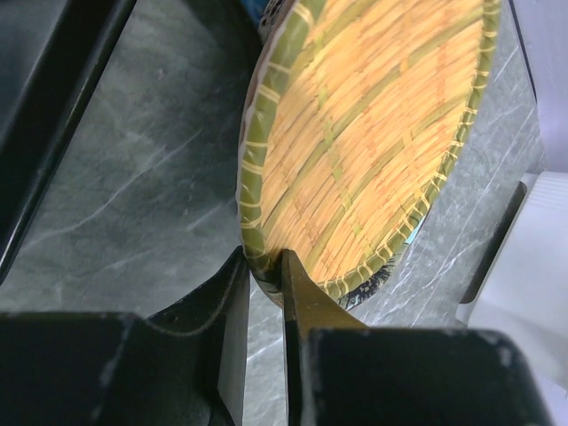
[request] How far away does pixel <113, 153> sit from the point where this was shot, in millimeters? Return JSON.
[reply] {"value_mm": 164}
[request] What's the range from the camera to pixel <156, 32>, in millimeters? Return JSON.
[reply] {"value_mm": 160}
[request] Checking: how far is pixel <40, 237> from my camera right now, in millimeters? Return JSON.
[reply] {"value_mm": 154}
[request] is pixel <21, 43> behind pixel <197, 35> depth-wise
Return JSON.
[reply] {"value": false}
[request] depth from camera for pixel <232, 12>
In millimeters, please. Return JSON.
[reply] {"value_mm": 180}
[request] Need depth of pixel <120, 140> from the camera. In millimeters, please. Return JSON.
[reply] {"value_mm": 164}
